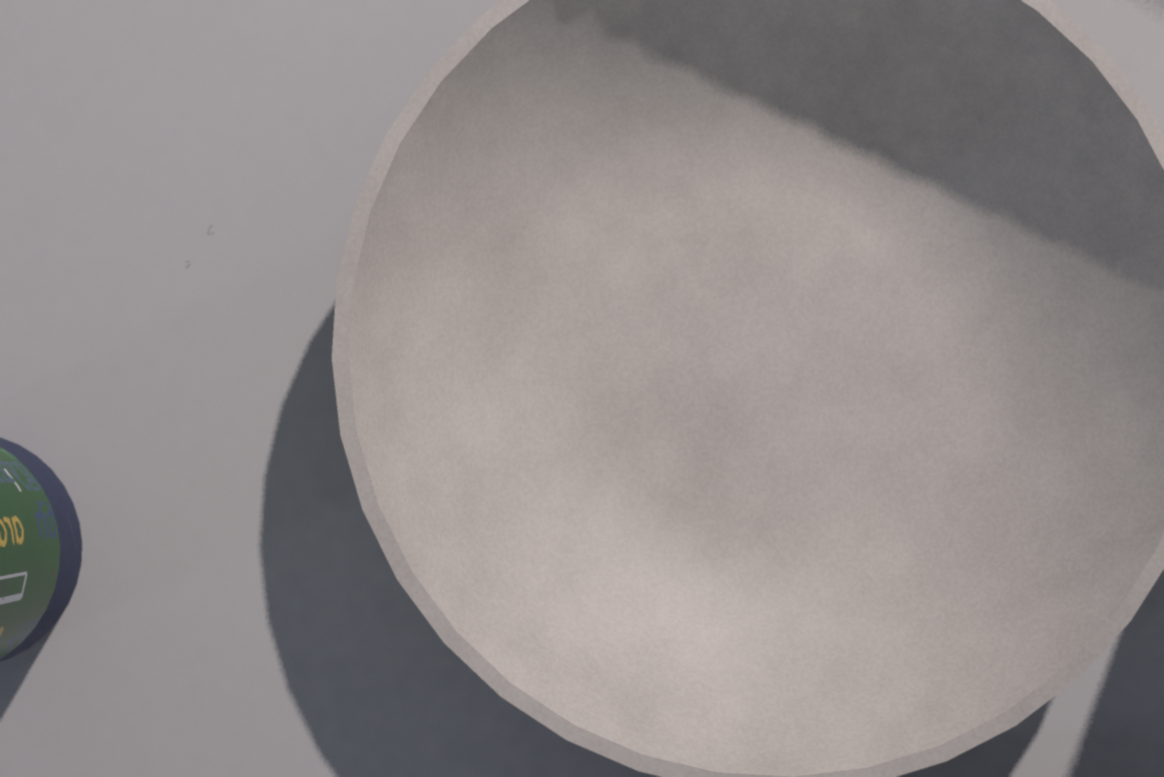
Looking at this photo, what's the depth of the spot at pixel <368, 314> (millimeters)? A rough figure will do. I'd say 312 mm.
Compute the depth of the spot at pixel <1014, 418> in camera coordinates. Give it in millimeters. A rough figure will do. The spot at pixel <1014, 418> sits about 335 mm away.
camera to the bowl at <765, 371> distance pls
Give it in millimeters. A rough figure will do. 340 mm from the camera.
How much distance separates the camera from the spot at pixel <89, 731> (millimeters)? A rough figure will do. It's roughly 341 mm from the lens.
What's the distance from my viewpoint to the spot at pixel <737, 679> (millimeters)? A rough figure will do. Depth: 324 mm.
